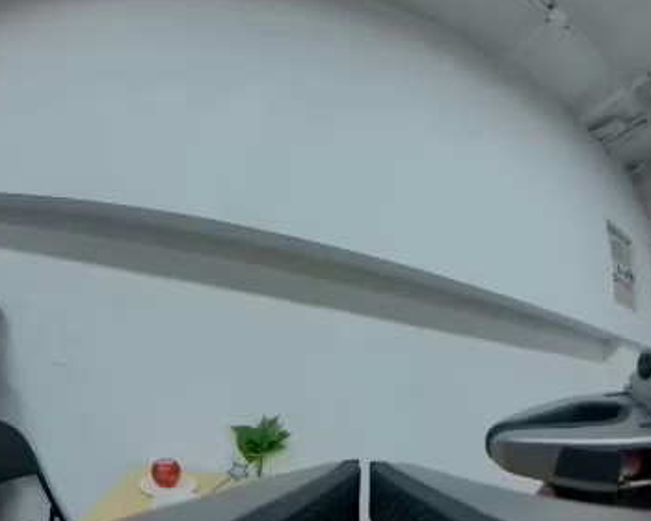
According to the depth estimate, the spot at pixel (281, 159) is 92.6 cm from the camera.
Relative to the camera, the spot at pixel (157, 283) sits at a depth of 88.3 cm.
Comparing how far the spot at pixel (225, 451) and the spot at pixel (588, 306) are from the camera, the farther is the spot at pixel (588, 306).
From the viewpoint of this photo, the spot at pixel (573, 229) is 121.1 cm away.
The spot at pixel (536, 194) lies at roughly 120.0 cm from the camera.
